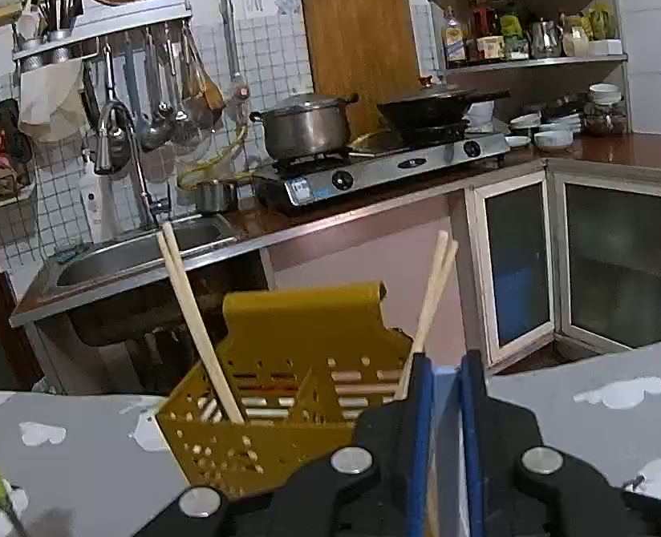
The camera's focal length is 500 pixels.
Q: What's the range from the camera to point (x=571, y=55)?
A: About 154 cm.
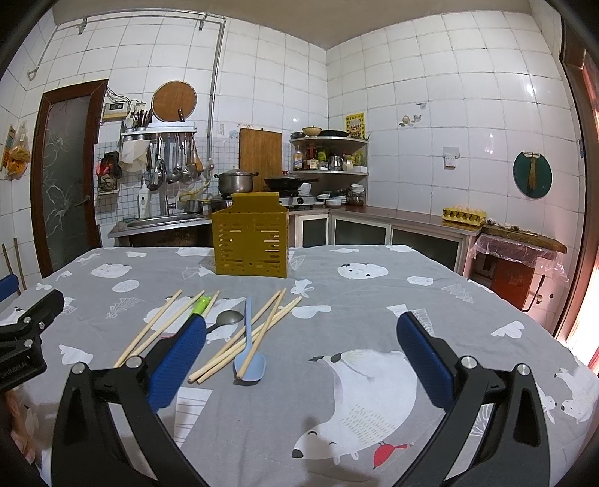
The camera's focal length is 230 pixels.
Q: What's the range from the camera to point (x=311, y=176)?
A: About 223 cm.
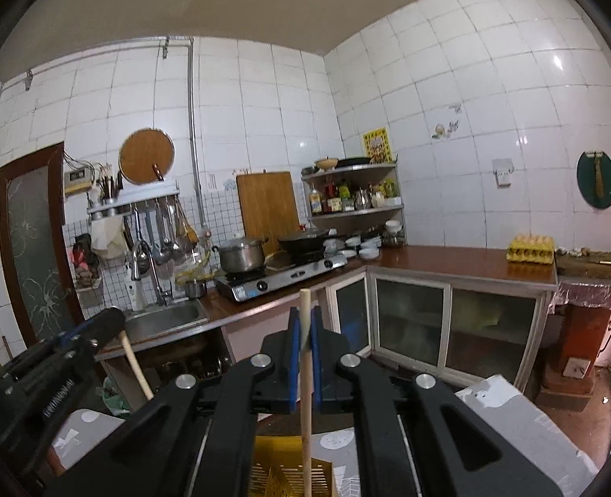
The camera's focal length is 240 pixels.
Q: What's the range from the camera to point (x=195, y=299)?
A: About 126 cm.
